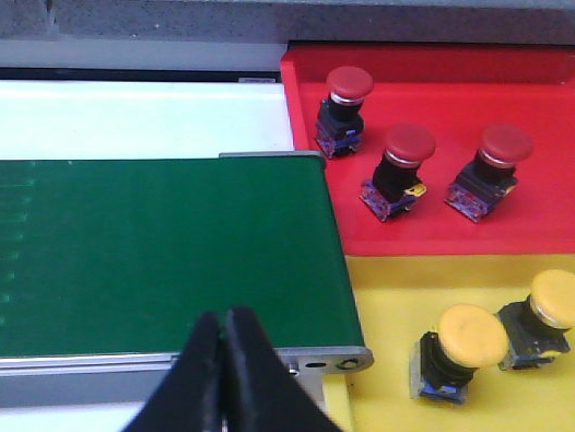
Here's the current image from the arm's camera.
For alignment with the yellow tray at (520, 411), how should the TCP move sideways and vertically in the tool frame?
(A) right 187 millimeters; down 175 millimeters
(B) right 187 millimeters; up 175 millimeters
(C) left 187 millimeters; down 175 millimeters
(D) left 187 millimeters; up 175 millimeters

A

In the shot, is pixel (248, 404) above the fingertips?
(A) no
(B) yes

A

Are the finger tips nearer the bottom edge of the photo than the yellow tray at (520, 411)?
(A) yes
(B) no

B

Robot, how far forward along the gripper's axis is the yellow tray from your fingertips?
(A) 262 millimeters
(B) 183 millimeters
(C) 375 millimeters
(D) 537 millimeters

B

